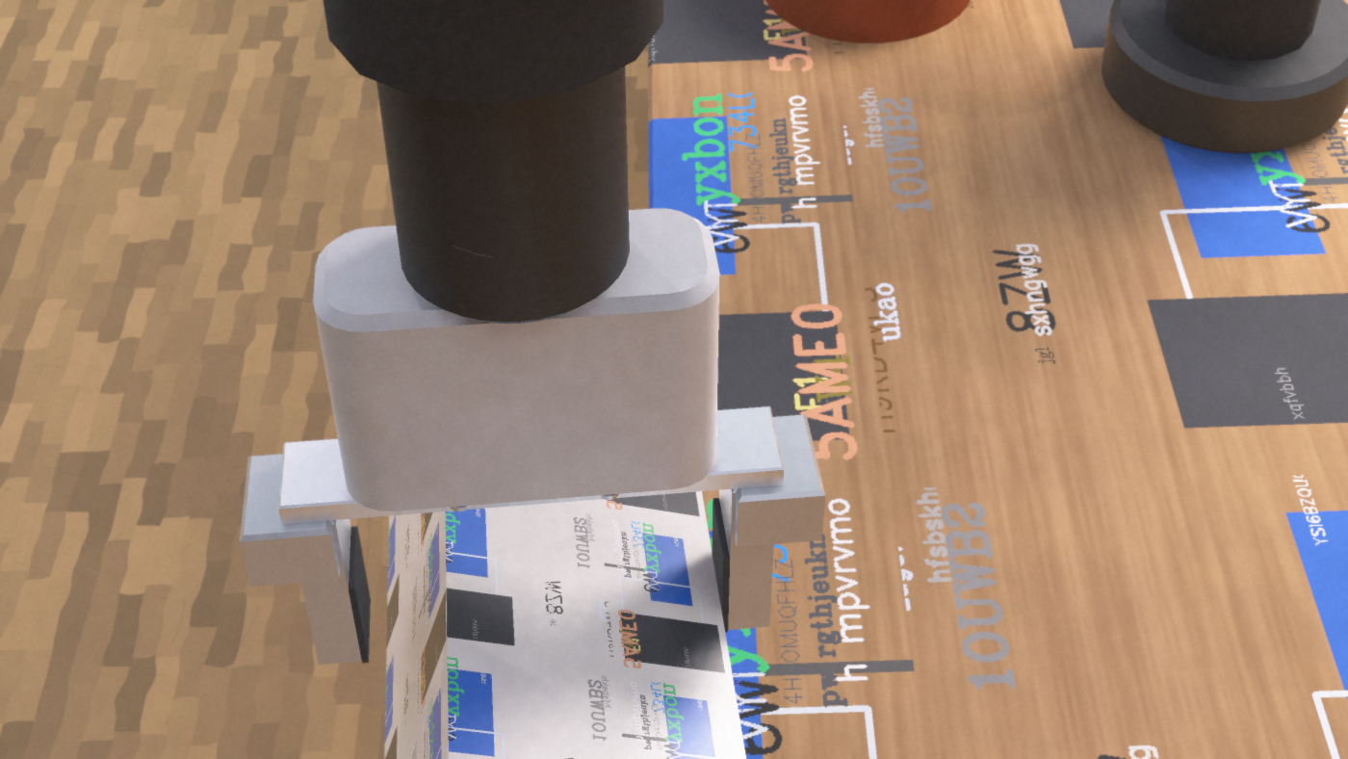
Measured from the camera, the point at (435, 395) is 37.5 cm away.
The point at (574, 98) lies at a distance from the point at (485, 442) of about 9.1 cm.
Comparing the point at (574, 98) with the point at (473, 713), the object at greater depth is the point at (473, 713).
